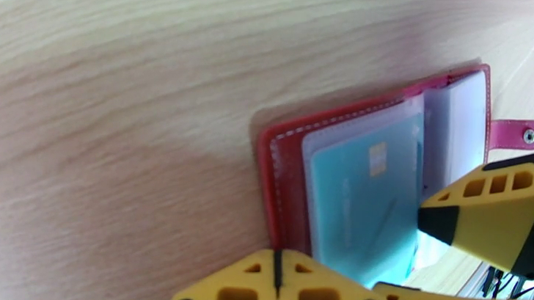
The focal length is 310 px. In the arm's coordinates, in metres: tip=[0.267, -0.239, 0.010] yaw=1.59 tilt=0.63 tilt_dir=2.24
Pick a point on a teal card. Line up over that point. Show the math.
Teal card: pixel (366, 178)
Spot straight below the gripper: (273, 255)
Gap right in the image ≈ 0.030 m
Gap up in the image ≈ 0.024 m
Image right, in the arm's axes = (cos(yaw), sin(yaw)) = (cos(1.59), sin(1.59)) = (-0.019, 1.000)
Image up, in the arm's axes = (-sin(yaw), cos(yaw)) = (-1.000, -0.019)
Move = gap right × image right + gap up × image up = 0.030 × (-0.019, 1.000) + 0.024 × (-1.000, -0.019) = (-0.025, 0.030) m
Goal = tip + move = (0.267, -0.239) + (-0.025, 0.030) = (0.242, -0.209) m
Length of the move = √((-0.025)² + 0.030²) = 0.039 m
Already lined up (within 0.02 m)? 0.039 ≥ 0.02, so no
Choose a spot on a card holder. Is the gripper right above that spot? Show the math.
Card holder: pixel (280, 156)
Spot straight below the gripper: (273, 255)
Gap right in the image ≈ 0.000 m
Gap up in the image ≈ 0.036 m
Image right, in the arm's axes = (cos(yaw), sin(yaw)) = (cos(1.59), sin(1.59)) = (-0.019, 1.000)
Image up, in the arm's axes = (-sin(yaw), cos(yaw)) = (-1.000, -0.019)
Move = gap right × image right + gap up × image up = 0.000 × (-0.019, 1.000) + 0.036 × (-1.000, -0.019) = (-0.036, -0.001) m
Goal = tip + move = (0.267, -0.239) + (-0.036, -0.001) = (0.231, -0.240) m
Length of the move = √((-0.036)² + (-0.001)²) = 0.036 m
Lined up (within 0.02 m)? 0.036 ≥ 0.02, so no
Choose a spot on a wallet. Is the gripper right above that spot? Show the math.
Wallet: pixel (349, 172)
Spot straight below the gripper: (273, 255)
Gap right in the image ≈ 0.023 m
Gap up in the image ≈ 0.029 m
Image right, in the arm's axes = (cos(yaw), sin(yaw)) = (cos(1.59), sin(1.59)) = (-0.019, 1.000)
Image up, in the arm's axes = (-sin(yaw), cos(yaw)) = (-1.000, -0.019)
Move = gap right × image right + gap up × image up = 0.023 × (-0.019, 1.000) + 0.029 × (-1.000, -0.019) = (-0.029, 0.022) m
Goal = tip + move = (0.267, -0.239) + (-0.029, 0.022) = (0.238, -0.217) m
Length of the move = √((-0.029)² + 0.022²) = 0.036 m
Lined up (within 0.02 m)? 0.036 ≥ 0.02, so no
